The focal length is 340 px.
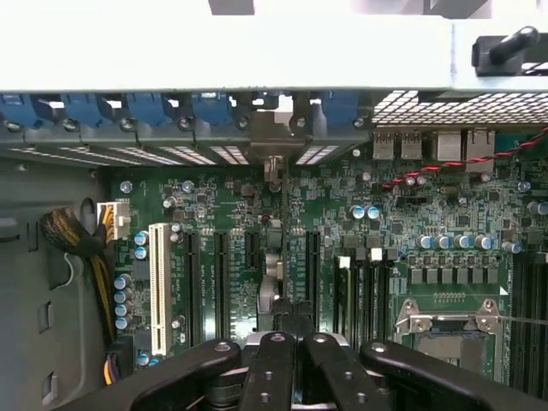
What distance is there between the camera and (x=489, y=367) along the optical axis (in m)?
0.233

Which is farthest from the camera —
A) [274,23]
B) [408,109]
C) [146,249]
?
[146,249]

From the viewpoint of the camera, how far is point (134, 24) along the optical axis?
0.249 feet

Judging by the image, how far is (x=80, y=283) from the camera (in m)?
0.203

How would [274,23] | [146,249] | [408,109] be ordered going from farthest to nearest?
[146,249] > [408,109] > [274,23]

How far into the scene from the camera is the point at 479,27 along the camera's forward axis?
0.257 feet

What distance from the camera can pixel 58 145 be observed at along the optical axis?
0.129 meters

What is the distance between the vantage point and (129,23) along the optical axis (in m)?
0.076

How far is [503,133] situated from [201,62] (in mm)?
206

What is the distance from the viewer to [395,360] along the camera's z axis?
0.308ft

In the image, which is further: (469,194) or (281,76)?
(469,194)

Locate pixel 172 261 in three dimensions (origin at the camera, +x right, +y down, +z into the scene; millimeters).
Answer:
(-68, 35, 229)

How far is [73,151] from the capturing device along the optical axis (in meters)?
0.146

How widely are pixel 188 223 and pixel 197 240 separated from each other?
1.4 centimetres

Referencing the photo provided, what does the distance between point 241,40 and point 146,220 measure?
0.177 m

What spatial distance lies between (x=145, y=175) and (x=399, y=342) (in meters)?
0.208

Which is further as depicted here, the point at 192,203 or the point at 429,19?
the point at 192,203

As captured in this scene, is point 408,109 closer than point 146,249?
Yes

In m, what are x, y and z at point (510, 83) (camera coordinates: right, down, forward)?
(0.057, -0.030, 0.080)

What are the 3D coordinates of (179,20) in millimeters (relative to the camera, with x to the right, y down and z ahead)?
(-21, -43, 76)

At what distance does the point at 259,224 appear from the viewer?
9.01 inches

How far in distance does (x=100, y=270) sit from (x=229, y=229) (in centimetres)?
8.5

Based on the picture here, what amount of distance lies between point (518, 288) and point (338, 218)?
0.434ft
